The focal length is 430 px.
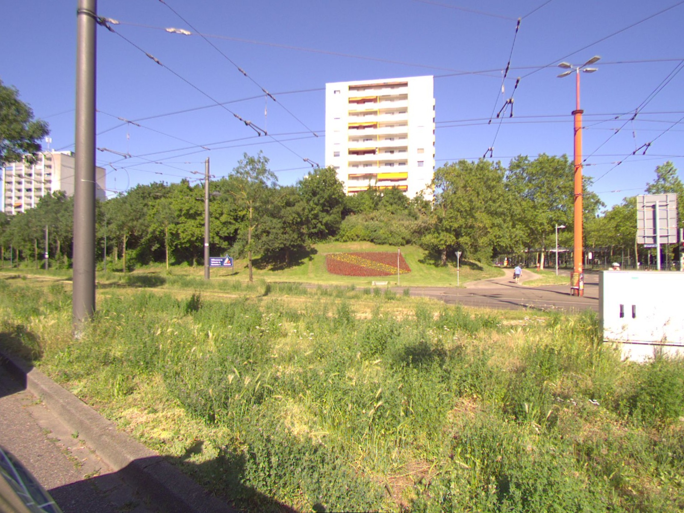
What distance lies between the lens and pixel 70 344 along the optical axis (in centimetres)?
674

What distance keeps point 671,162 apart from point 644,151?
165 ft

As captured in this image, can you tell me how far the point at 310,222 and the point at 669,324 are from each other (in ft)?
139

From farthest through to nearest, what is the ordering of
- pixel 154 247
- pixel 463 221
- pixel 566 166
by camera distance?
pixel 566 166 → pixel 154 247 → pixel 463 221

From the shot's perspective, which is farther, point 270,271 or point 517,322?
point 270,271

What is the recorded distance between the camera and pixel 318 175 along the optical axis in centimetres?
5370

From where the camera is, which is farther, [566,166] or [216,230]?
[566,166]

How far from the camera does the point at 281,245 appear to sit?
43330mm

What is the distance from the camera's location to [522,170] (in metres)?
74.3

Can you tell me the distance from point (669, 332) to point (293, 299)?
13632mm

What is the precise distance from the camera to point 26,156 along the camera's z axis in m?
15.7

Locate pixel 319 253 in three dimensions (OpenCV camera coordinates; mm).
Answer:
(-2737, -335, 51526)

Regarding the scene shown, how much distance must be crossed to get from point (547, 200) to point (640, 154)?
59.5 m

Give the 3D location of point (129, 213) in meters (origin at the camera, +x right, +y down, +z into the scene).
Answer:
(-18.50, -3.67, 37.51)

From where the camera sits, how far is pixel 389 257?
162ft

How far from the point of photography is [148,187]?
64464 millimetres

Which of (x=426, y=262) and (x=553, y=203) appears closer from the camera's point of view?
(x=426, y=262)

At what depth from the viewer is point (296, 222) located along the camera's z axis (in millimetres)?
44678

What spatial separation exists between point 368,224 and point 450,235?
12497 mm

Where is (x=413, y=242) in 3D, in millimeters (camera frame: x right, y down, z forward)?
(9113, -1701, 53947)

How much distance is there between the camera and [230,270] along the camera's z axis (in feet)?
169

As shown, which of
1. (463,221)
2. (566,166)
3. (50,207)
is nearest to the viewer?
(463,221)

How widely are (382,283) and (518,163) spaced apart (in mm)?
46987
